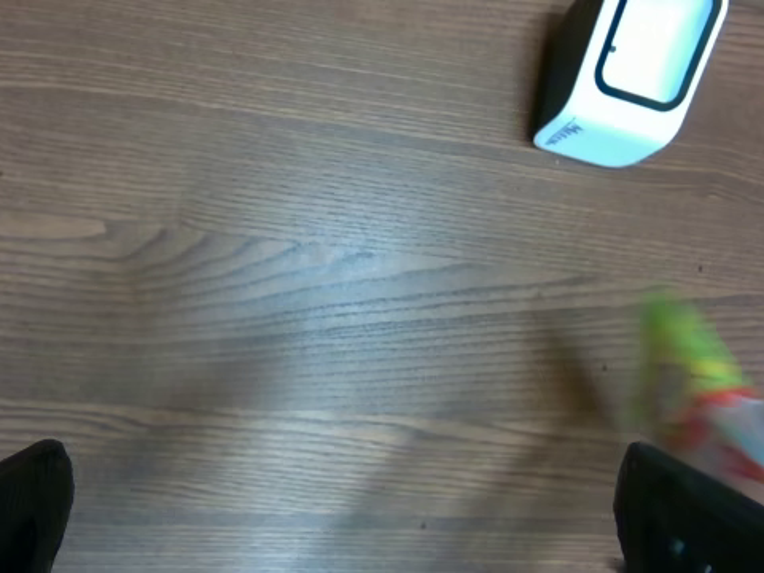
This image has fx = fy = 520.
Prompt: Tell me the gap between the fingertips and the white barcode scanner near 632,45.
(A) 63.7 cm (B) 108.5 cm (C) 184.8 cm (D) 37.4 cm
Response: D

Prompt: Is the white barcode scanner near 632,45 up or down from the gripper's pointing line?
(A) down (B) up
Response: B

